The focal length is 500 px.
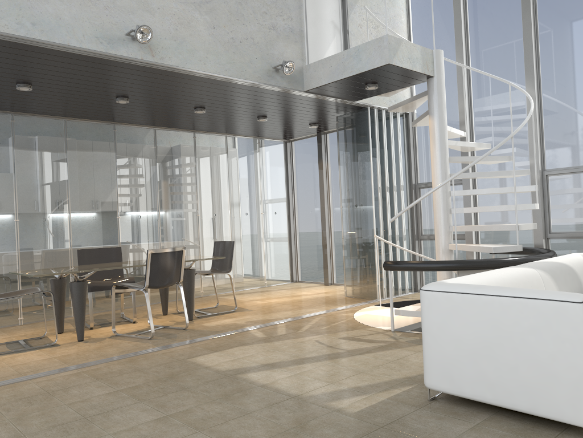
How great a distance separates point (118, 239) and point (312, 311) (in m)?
3.03

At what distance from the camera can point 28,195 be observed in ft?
21.3

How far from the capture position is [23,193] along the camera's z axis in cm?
646

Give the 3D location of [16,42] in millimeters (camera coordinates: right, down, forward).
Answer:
(-2240, -1437, 4117)

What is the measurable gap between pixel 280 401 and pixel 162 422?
0.72 metres

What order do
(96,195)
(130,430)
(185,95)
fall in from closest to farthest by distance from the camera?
(130,430)
(185,95)
(96,195)

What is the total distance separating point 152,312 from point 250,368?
331 cm

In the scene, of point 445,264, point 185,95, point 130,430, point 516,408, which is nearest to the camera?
point 516,408

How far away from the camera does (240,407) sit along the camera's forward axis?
10.2ft

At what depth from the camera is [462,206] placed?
7.06m

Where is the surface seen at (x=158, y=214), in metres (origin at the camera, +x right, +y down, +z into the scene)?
(-2.04, -0.07, 7.77)

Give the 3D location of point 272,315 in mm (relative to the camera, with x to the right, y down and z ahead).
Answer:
(-234, 1186, 6207)

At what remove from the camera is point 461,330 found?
2.84 metres

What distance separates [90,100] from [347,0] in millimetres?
3538

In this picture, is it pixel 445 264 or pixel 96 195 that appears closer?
pixel 445 264

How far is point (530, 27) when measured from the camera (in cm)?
620

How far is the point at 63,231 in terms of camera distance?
6.81m

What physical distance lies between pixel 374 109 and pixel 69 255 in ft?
15.3

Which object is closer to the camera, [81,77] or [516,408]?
[516,408]

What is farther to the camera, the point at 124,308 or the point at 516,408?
the point at 124,308

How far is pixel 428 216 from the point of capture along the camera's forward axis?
294 inches

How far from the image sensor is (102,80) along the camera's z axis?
5.23 meters

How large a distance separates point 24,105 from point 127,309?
302 cm
